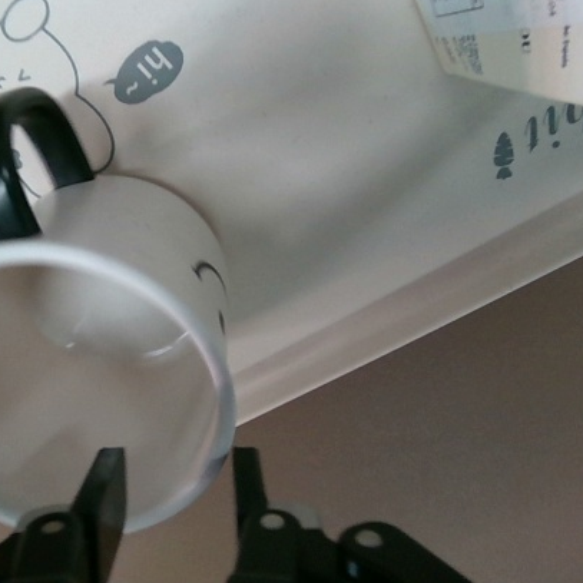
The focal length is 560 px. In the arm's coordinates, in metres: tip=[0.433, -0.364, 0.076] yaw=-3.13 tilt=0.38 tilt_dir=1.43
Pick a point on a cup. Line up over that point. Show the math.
Cup: pixel (59, 380)
Going straight down, the gripper lands at: (179, 477)
Error right in the picture ≈ -0.051 m
Error up in the picture ≈ -0.001 m
Picture right, in the arm's axes = (cos(yaw), sin(yaw)) = (cos(-3.13), sin(-3.13)) = (-1.000, -0.012)
Picture up, in the arm's axes = (-sin(yaw), cos(yaw)) = (0.012, -1.000)
Move = error right · picture right + error up · picture up = -0.051 · (-1.000, -0.012) + (-0.001) · (0.012, -1.000) = (0.051, 0.002) m
New position = tip + move = (0.433, -0.364) + (0.051, 0.002) = (0.484, -0.362) m
Distance to move = √(0.051² + 0.002²) = 0.051 m
Lined up already (within 0.02 m)? 0.051 ≥ 0.02, so no
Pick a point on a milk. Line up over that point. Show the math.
Milk: pixel (553, 5)
Going straight down, the gripper lands at: (179, 477)
Error right in the picture ≈ 0.084 m
Error up in the picture ≈ 0.126 m
Picture right, in the arm's axes = (cos(yaw), sin(yaw)) = (cos(-3.13), sin(-3.13)) = (-1.000, -0.012)
Picture up, in the arm's axes = (-sin(yaw), cos(yaw)) = (0.012, -1.000)
Move = error right · picture right + error up · picture up = 0.084 · (-1.000, -0.012) + 0.126 · (0.012, -1.000) = (-0.082, -0.127) m
New position = tip + move = (0.433, -0.364) + (-0.082, -0.127) = (0.351, -0.491) m
Distance to move = √((-0.082)² + (-0.127)²) = 0.151 m
Lined up already (within 0.02 m)? 0.151 ≥ 0.02, so no
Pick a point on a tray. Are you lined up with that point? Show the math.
Tray: pixel (324, 135)
Going straight down, the gripper lands at: (179, 477)
Error right in the picture ≈ 0.048 m
Error up in the picture ≈ 0.082 m
Picture right, in the arm's axes = (cos(yaw), sin(yaw)) = (cos(-3.13), sin(-3.13)) = (-1.000, -0.012)
Picture up, in the arm's axes = (-sin(yaw), cos(yaw)) = (0.012, -1.000)
Move = error right · picture right + error up · picture up = 0.048 · (-1.000, -0.012) + 0.082 · (0.012, -1.000) = (-0.047, -0.083) m
New position = tip + move = (0.433, -0.364) + (-0.047, -0.083) = (0.386, -0.447) m
Distance to move = √((-0.047)² + (-0.083)²) = 0.095 m
Lined up (within 0.02 m)? 0.095 ≥ 0.02, so no
